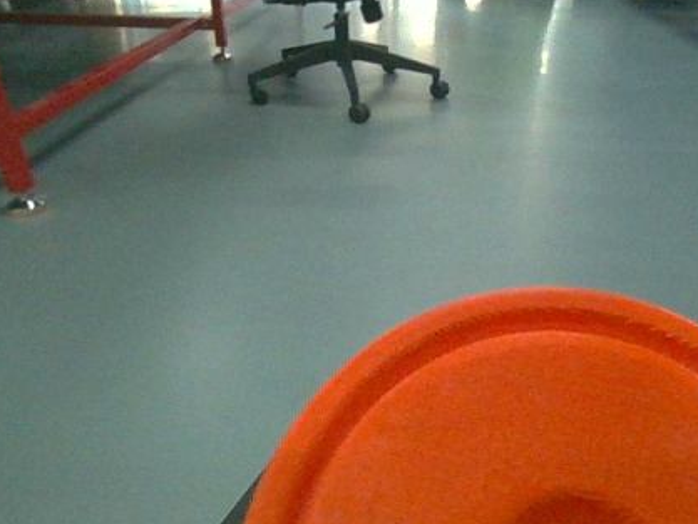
| the spot at (474,508)/the spot at (350,44) farther from lens | the spot at (350,44) |
| distance from the spot at (317,491) to the spot at (39,206) | 64.8 in |
| closest to lens, the spot at (39,206) or the spot at (486,477) | the spot at (486,477) |
| true distance the spot at (486,477) to the spot at (300,464) | 0.9 in |
| the spot at (350,44) → the spot at (471,511) length | 90.0 in |
| range to the spot at (471,511) | 3.2 in |
| the spot at (317,491) distance to camera | 3.3 in |
